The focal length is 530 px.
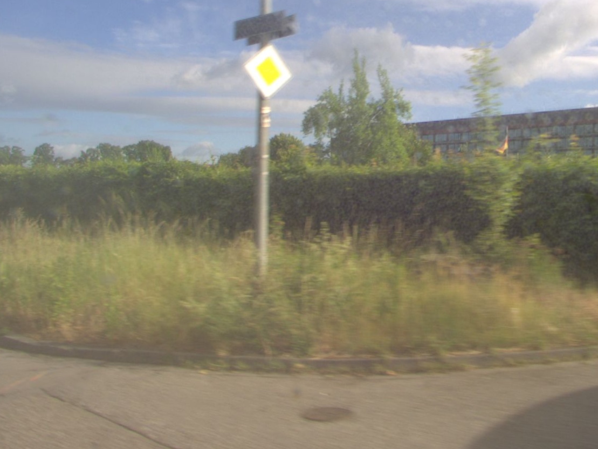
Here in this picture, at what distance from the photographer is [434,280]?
6.91m

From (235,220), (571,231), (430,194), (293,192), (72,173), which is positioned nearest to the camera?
(571,231)

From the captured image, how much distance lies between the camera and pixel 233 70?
565 cm

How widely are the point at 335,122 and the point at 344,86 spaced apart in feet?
5.24

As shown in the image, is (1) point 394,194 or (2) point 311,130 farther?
(2) point 311,130

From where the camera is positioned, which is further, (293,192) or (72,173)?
(72,173)

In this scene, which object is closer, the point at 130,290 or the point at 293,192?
the point at 130,290

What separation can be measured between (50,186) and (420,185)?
1490cm

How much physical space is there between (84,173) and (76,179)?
406 millimetres

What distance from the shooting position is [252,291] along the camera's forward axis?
6.96 metres

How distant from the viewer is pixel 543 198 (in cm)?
871

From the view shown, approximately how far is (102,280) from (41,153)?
17202 millimetres

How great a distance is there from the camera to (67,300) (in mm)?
6018

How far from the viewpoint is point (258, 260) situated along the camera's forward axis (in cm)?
974

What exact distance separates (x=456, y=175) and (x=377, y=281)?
5015 mm

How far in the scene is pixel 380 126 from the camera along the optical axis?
60.0 feet

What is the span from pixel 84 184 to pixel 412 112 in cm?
1118

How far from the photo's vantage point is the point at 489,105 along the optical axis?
694 cm

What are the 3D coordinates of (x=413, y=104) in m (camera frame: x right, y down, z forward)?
(3.94, -3.98, 17.78)

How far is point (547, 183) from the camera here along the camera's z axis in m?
8.77

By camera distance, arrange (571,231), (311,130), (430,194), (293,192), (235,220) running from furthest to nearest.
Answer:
(311,130) → (235,220) → (293,192) → (430,194) → (571,231)

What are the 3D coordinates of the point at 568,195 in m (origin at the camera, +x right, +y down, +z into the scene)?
(4.57, -0.47, 8.46)

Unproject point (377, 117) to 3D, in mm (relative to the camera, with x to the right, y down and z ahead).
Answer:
(2749, -3580, 18196)
